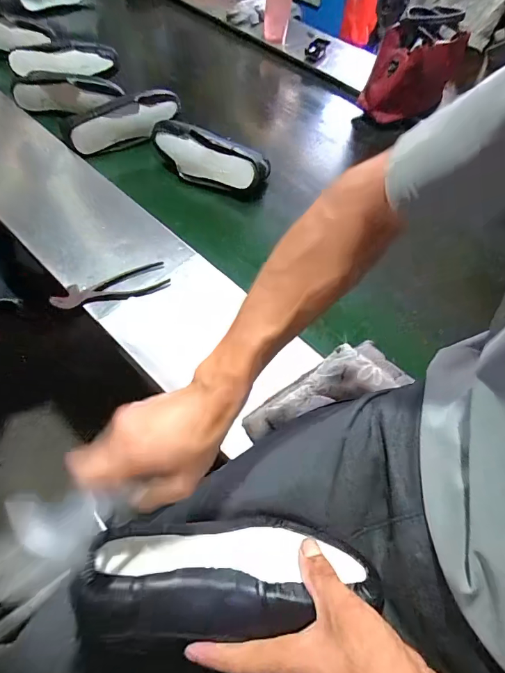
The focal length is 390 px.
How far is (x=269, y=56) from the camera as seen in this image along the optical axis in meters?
1.263

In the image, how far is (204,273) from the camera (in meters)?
0.732

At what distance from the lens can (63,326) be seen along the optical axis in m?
1.031

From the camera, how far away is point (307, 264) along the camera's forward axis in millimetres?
353

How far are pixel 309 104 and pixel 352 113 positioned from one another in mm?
130

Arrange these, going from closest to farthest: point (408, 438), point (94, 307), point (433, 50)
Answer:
point (408, 438) < point (94, 307) < point (433, 50)

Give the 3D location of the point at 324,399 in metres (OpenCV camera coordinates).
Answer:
(0.101, 0.087, 0.562)

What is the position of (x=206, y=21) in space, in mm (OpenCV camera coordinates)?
(-156, -1075, 1286)

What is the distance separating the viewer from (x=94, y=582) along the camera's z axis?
345 mm

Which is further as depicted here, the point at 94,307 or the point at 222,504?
the point at 94,307

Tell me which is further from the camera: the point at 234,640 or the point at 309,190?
the point at 309,190

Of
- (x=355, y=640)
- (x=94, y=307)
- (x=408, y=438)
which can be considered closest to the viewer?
(x=355, y=640)

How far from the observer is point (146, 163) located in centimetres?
91.0

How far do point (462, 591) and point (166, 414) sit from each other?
26.5 cm

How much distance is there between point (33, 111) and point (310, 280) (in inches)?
39.12

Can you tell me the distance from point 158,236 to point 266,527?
0.568 metres

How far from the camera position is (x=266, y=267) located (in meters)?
0.362

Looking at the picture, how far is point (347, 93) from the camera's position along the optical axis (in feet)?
3.652

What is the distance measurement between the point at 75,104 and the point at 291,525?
103.6 centimetres

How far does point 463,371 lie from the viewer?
0.383 meters

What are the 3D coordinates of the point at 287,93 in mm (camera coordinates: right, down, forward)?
(105, -732, 1145)

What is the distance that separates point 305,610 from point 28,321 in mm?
924

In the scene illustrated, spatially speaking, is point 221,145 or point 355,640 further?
point 221,145
